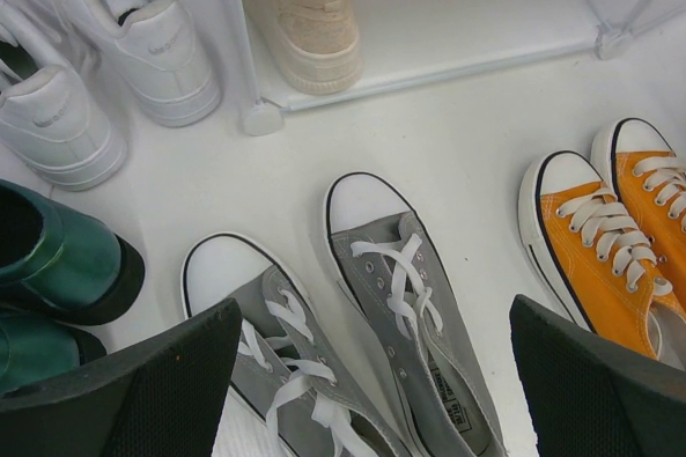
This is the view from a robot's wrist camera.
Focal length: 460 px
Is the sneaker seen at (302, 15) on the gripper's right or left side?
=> Confirmed: left.
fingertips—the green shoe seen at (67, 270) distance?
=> Estimated at 24.7 centimetres.
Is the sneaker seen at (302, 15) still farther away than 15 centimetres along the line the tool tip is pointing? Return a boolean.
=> true
